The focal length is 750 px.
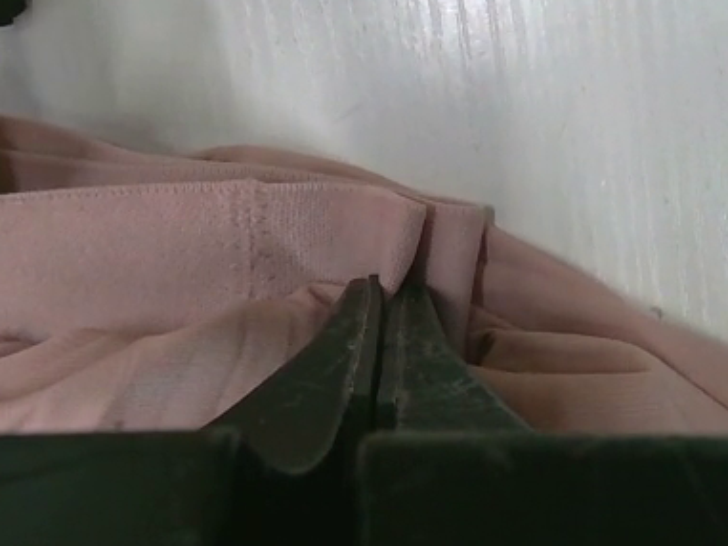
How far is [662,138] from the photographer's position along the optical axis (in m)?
0.133

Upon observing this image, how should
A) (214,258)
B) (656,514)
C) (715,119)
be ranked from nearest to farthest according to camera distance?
(656,514)
(715,119)
(214,258)

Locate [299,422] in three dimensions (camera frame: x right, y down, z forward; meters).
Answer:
(-0.007, 0.016, 0.082)

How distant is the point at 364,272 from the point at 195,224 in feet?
0.115

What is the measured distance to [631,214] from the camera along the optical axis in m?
0.138

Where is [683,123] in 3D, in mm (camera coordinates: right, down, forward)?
(58, -27, 131)

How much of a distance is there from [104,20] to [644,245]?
0.123 metres

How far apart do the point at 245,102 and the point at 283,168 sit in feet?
0.057

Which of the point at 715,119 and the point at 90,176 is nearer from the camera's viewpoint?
the point at 715,119

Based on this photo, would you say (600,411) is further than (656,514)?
Yes

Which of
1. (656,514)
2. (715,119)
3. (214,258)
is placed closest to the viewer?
(656,514)

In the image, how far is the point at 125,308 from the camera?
0.532ft

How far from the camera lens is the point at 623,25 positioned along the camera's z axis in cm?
13.0

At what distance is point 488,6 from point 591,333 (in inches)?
2.59

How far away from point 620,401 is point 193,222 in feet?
0.294

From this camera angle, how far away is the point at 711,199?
0.133 m

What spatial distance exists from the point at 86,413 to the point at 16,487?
132 mm

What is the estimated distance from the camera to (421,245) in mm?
147

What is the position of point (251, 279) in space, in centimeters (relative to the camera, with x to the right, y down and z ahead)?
(-2.3, 0.1, 15.6)

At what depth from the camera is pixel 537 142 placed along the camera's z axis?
140mm

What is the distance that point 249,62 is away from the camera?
6.09 inches

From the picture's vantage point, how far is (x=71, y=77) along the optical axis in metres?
0.169

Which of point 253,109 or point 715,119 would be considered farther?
point 253,109
